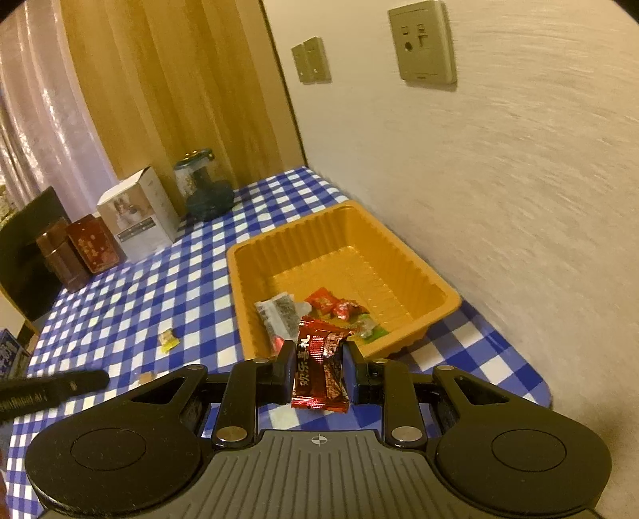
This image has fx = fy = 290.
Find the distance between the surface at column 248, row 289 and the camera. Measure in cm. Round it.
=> 39
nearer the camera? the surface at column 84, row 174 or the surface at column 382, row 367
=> surface at column 382, row 367
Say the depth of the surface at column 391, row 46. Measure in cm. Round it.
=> 25
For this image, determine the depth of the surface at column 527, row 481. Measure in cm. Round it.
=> 4
